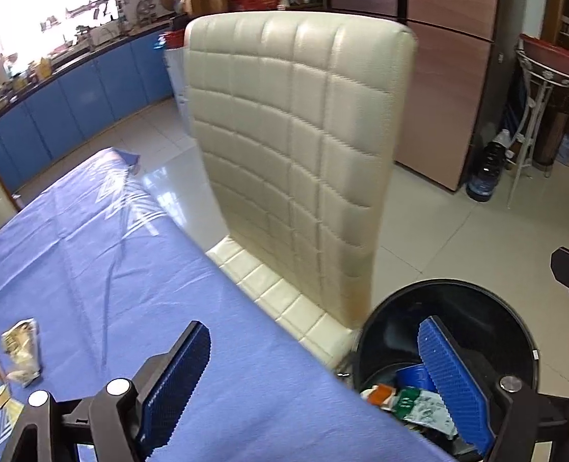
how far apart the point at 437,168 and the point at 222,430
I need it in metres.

~1.50 m

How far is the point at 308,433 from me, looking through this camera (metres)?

~0.19 m

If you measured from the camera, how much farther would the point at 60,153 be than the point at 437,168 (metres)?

~0.97 m

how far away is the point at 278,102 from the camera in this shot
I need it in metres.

~0.36 m

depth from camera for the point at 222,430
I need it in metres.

~0.20 m

